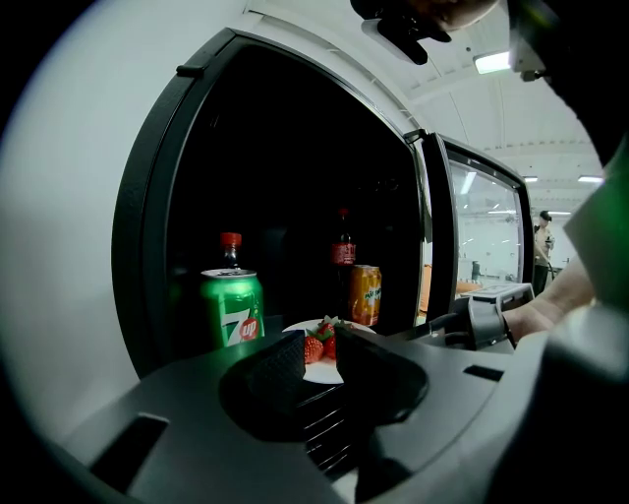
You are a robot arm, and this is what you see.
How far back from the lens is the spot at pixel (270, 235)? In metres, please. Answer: That's 0.350 metres.
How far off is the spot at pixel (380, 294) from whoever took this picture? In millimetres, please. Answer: Roughly 262 millimetres.
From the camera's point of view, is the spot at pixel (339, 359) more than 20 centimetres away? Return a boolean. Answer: false
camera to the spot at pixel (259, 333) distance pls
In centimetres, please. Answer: It's 12.8 centimetres away.
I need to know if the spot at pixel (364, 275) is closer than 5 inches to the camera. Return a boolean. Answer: false
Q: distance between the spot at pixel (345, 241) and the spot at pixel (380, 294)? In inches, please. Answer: Close to 5.1 inches.
